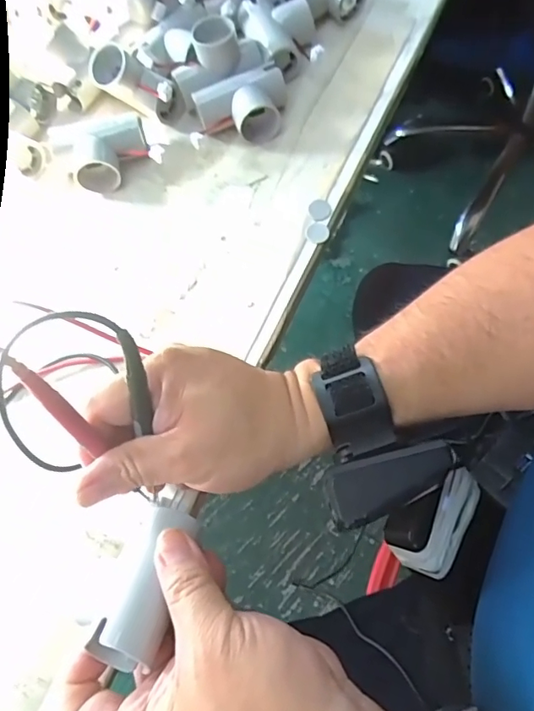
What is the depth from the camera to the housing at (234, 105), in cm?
42.9
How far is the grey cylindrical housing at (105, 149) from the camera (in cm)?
42.3
